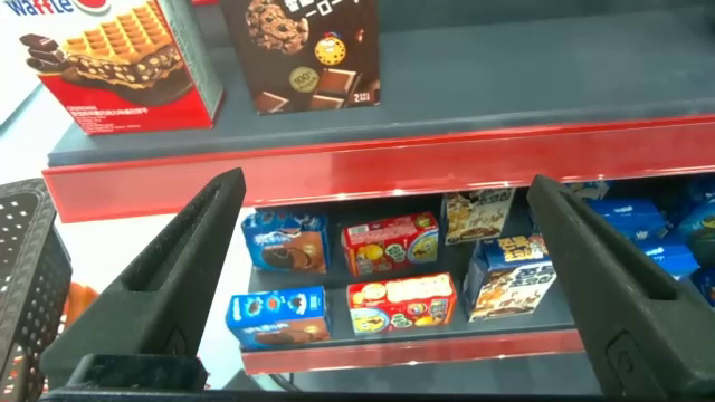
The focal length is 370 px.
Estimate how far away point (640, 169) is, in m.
0.240
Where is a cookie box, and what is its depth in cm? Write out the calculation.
Location: (279, 317)
Opposite edges: (227, 324), (325, 312)
Size in pixels = sqrt((325 - 227)**2 + (324 - 312)**2) = 99 px
Real size ~ 12.3 cm
Depth = focal length * real size / size in pixels = 370 * 12.3 / 99 = 46.0 cm
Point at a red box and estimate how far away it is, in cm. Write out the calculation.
Location: (408, 302)
Opposite edges: (351, 310), (456, 297)
Size in pixels = sqrt((456 - 351)**2 + (310 - 297)**2) = 106 px
Real size ~ 13.6 cm
Depth = focal length * real size / size in pixels = 370 * 13.6 / 106 = 47.5 cm
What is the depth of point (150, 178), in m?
0.229
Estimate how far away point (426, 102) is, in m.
0.247
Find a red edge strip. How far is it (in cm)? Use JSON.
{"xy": [495, 346], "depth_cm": 51.2}
